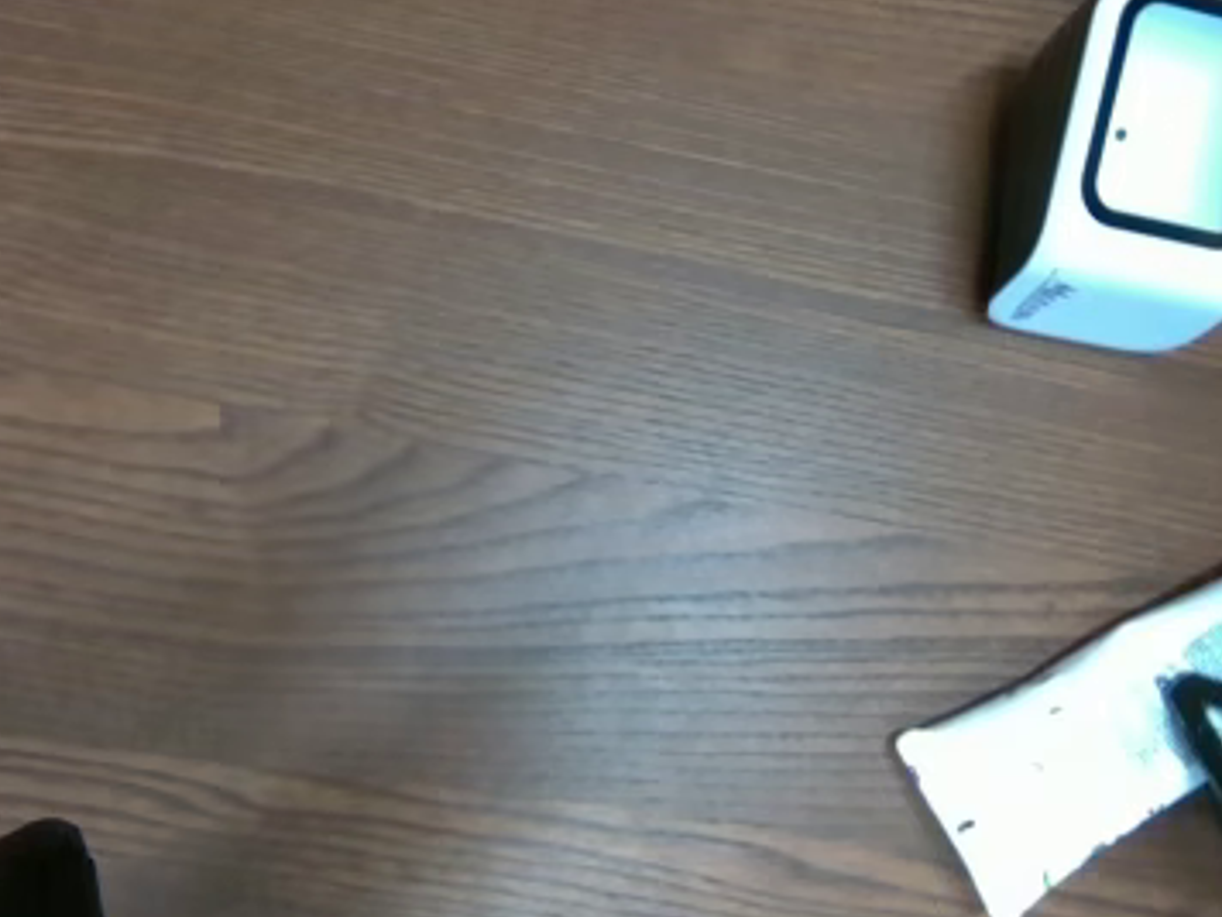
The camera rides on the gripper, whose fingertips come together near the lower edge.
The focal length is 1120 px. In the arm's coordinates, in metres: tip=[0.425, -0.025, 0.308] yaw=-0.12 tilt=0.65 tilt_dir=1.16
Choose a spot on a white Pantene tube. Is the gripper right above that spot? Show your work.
White Pantene tube: at (1052, 764)
Spot straight below the gripper: (479, 720)
Error right in the picture ≈ 0.220 m
Error up in the picture ≈ -0.017 m
Picture right, in the arm's axes = (cos(yaw), sin(yaw)) = (cos(-0.12), sin(-0.12)) = (0.993, -0.120)
Picture up, in the arm's axes = (-sin(yaw), cos(yaw)) = (0.120, 0.993)
Move = error right × picture right + error up × picture up = 0.220 × (0.993, -0.120) + (-0.017) × (0.120, 0.993) = (0.216, -0.043) m
Target = tip + move = (0.425, -0.025) + (0.216, -0.043) = (0.641, -0.068) m
Distance to move = √(0.216² + (-0.043)²) = 0.220 m
Lined up (within 0.02 m)? 0.220 ≥ 0.02, so no
